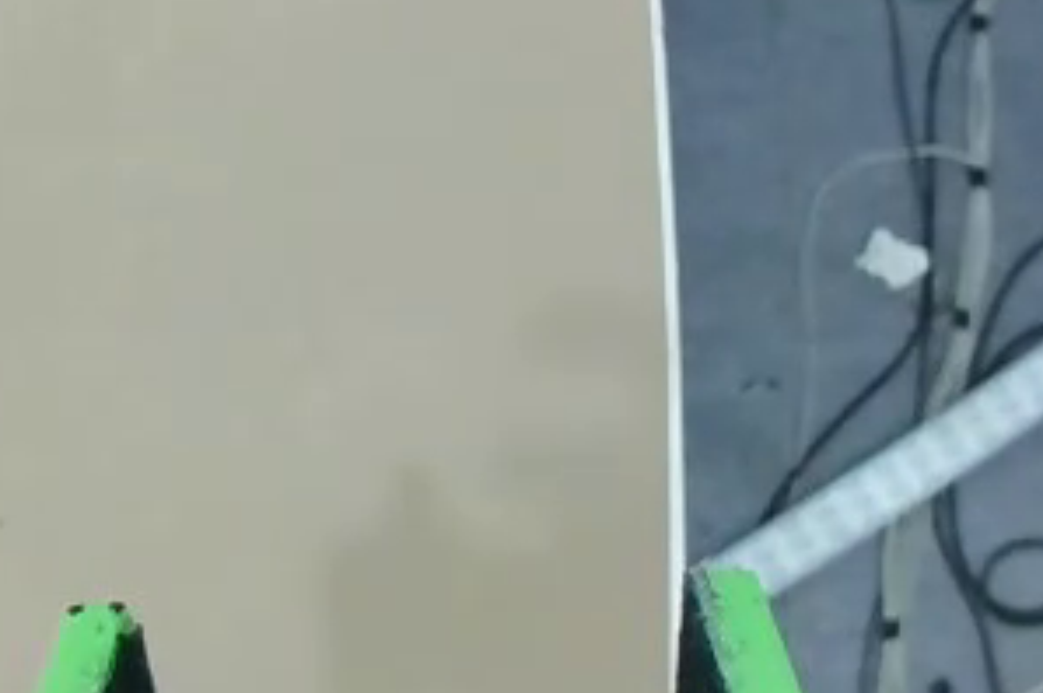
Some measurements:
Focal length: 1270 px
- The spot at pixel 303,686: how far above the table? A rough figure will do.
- It's 0.00m up.
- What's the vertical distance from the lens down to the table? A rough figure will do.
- The camera is at 0.34m.
